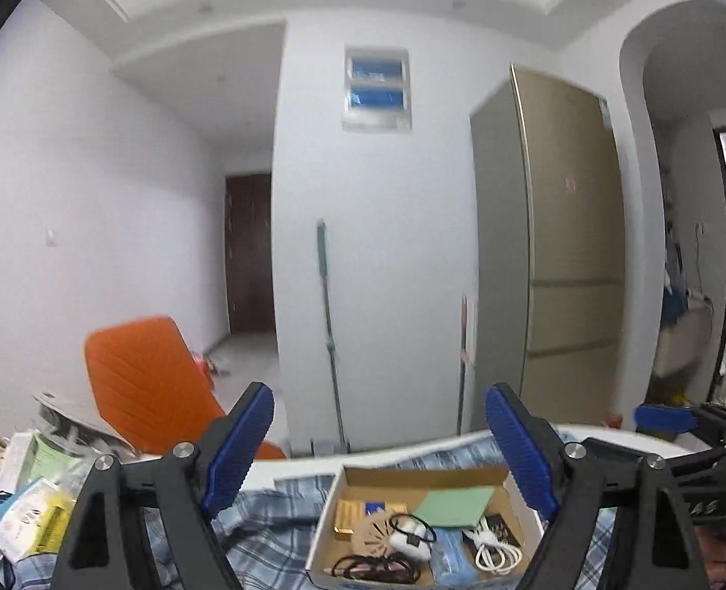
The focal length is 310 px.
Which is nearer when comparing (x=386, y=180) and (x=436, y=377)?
(x=386, y=180)

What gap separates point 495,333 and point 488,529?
1.097 metres

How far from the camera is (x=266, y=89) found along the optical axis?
211.0cm

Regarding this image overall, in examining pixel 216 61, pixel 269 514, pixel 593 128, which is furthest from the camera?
pixel 216 61

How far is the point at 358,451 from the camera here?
1502mm

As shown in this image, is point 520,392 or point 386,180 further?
point 386,180

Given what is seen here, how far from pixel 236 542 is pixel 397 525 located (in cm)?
18.2

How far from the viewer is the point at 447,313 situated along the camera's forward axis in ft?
4.742

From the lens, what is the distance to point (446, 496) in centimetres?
33.0

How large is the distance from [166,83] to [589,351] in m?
3.125

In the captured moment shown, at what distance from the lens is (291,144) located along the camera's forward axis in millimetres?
1305

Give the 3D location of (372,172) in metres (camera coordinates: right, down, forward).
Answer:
(0.037, -0.558, 1.347)

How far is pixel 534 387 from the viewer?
3.259 feet

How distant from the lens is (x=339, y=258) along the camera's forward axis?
1386mm

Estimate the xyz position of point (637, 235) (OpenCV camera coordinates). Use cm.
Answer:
(131.7, -29.9, 104.8)

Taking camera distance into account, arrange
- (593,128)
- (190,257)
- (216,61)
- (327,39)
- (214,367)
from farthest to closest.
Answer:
(190,257)
(214,367)
(216,61)
(327,39)
(593,128)

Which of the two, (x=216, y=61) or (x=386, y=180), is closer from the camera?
(x=386, y=180)

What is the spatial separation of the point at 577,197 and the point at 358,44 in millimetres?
1294

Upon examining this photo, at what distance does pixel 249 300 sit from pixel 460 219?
3.308 metres

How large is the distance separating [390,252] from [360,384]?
63.7cm

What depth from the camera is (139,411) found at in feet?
2.092

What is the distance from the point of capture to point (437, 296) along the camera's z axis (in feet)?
4.702

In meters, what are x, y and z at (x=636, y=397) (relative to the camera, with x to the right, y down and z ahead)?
(1.472, 0.550, 1.129)
